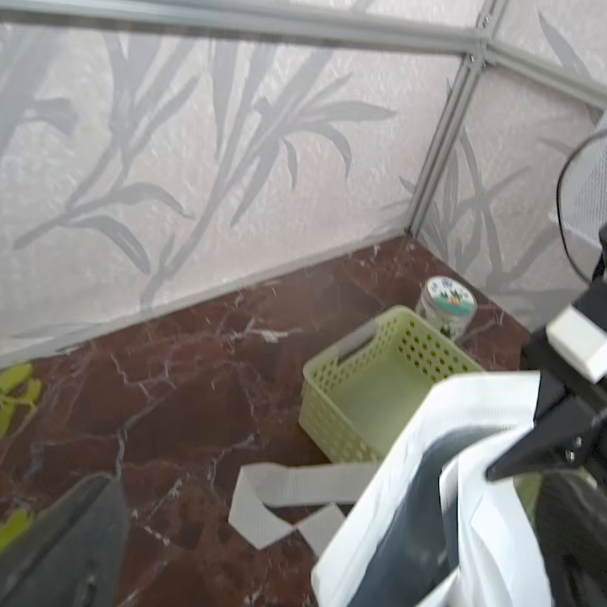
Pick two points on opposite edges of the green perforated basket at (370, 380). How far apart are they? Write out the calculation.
Actual span ~ 22.2 cm
Edge pixels: (312, 438), (436, 330)
Span in the image = sqrt((436 - 312)**2 + (438 - 330)**2) = 164 px
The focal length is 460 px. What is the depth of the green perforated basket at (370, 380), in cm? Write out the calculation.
Depth = focal length * actual span / span in the image = 460 * 22.2 / 164 = 62.3 cm
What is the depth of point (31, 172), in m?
0.481
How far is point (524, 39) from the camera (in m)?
0.822
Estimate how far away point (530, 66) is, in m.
0.796
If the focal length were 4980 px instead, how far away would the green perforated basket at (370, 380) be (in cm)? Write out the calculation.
Depth = focal length * actual span / span in the image = 4980 * 22.2 / 164 = 674.1 cm
